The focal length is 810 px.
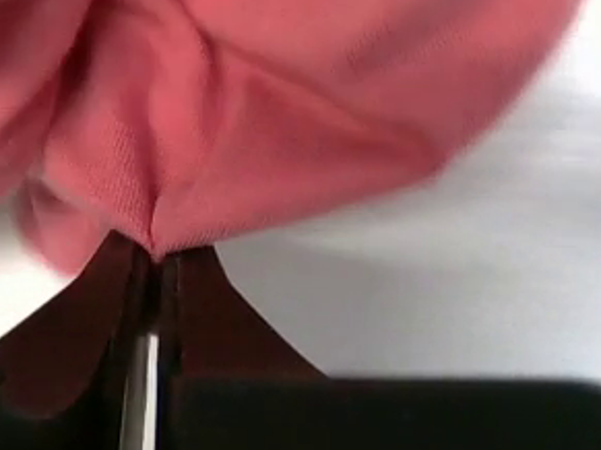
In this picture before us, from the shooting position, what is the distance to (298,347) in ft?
0.577

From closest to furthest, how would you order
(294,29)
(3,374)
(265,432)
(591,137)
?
1. (265,432)
2. (3,374)
3. (294,29)
4. (591,137)

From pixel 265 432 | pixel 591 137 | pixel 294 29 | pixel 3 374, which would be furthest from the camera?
pixel 591 137

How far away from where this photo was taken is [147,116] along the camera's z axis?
125mm

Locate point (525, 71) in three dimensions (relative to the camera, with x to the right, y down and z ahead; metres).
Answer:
(0.034, -0.024, 0.127)

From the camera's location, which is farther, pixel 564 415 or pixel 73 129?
pixel 73 129

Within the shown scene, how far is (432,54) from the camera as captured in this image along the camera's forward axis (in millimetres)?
120

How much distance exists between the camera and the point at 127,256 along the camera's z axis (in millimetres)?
116

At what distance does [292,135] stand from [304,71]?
0.037 ft

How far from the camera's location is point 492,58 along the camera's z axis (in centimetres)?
12.4

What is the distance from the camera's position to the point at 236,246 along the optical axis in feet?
0.563

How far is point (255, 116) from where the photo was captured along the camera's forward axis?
4.87 inches

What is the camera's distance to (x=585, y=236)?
165 mm

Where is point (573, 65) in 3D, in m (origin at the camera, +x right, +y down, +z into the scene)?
(0.051, -0.030, 0.157)

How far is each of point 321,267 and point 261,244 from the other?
13mm

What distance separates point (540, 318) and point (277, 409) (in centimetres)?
14.4

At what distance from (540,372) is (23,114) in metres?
0.114

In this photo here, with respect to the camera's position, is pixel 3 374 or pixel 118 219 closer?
pixel 3 374

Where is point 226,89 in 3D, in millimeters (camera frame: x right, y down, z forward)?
(-12, -21, 124)

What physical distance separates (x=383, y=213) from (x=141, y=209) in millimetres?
60

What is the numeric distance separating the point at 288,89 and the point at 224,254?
5.8cm

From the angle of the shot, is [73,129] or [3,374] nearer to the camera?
[3,374]

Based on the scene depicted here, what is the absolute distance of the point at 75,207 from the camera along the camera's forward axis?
5.20 inches
